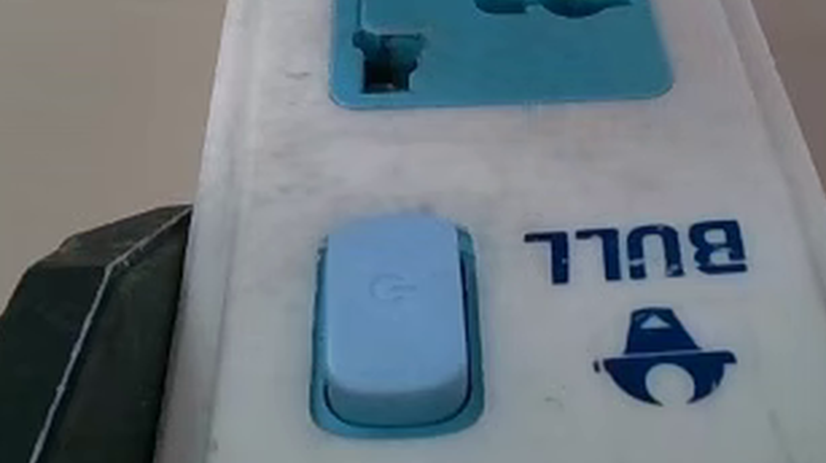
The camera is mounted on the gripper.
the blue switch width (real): 0.011 meters
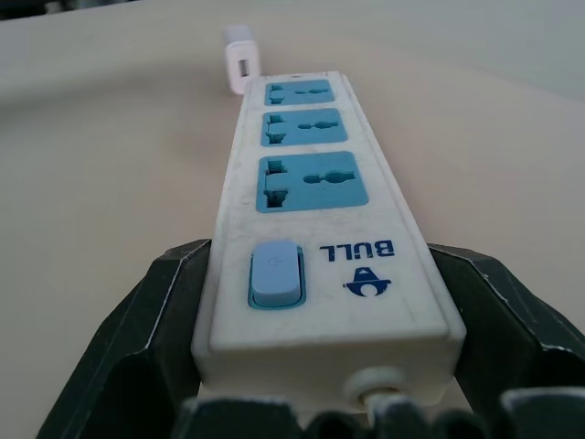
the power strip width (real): 0.056 meters
